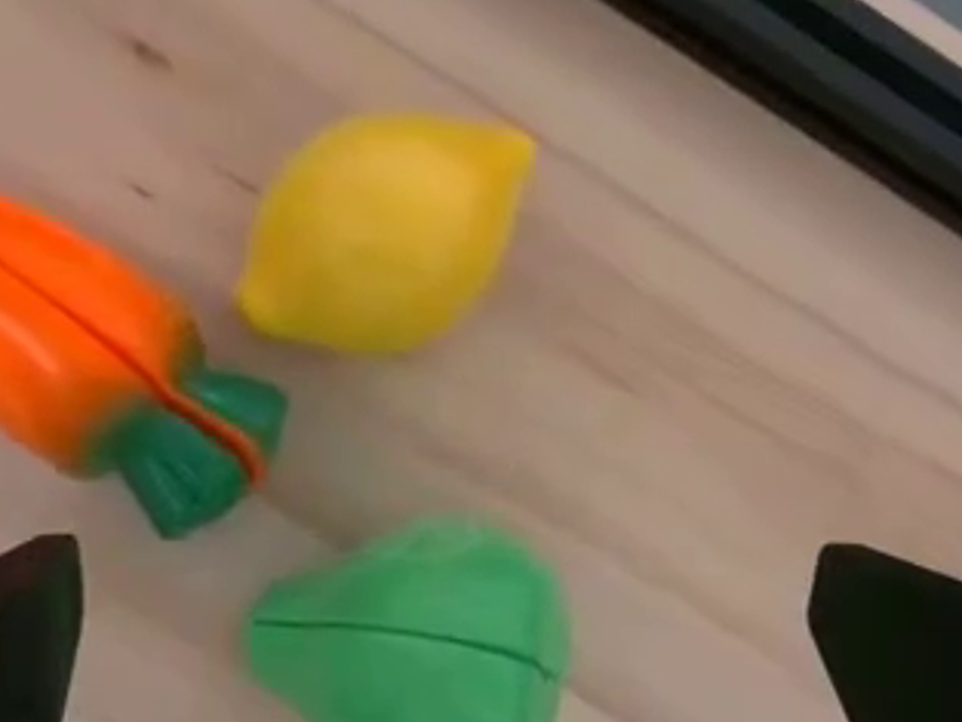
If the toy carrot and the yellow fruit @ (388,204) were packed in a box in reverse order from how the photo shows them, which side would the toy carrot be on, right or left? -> Right.
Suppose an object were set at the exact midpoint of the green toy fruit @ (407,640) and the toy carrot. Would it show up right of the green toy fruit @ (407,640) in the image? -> No.
